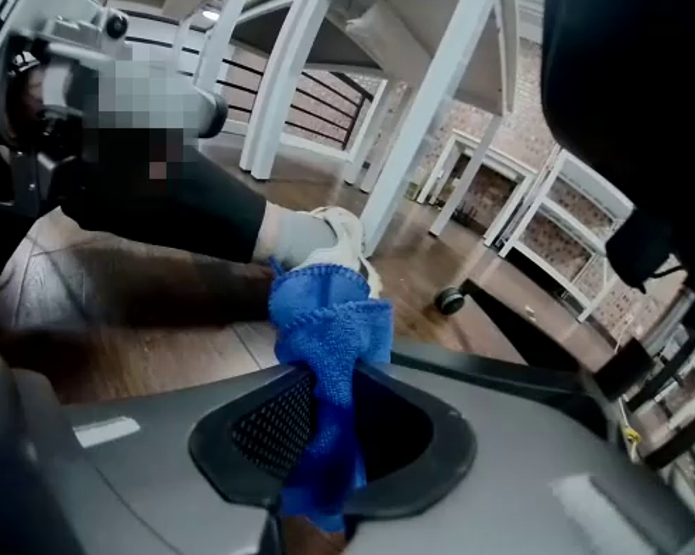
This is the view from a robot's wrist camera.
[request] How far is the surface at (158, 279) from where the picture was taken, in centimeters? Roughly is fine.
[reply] 24 cm, roughly.
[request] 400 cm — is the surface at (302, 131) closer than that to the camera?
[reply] Yes
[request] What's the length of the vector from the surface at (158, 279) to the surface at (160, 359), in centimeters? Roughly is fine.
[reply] roughly 13 cm
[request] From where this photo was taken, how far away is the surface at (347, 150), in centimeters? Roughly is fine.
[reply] Somewhere near 279 cm.
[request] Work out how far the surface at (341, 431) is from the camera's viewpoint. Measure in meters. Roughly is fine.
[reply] Roughly 0.10 m.
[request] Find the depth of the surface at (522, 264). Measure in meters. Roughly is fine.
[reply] 1.79 m.
